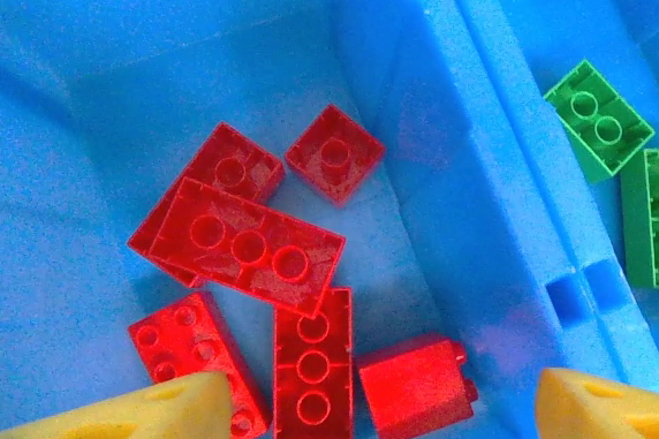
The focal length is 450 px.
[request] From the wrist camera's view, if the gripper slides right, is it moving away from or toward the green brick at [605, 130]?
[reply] Toward.
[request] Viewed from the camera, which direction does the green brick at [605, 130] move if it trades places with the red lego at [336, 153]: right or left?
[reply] Left.
